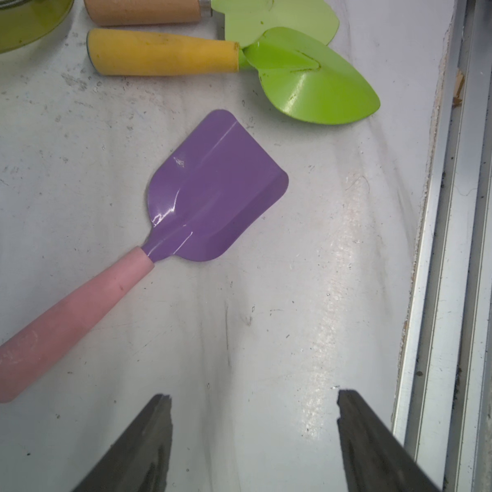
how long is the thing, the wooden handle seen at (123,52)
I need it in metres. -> 0.10 m.
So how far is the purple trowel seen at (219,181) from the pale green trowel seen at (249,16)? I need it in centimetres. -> 12 cm.
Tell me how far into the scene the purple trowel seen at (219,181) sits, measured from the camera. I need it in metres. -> 0.19 m.
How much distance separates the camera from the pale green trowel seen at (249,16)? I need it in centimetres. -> 20 cm.
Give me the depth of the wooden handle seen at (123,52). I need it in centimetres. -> 18 cm.
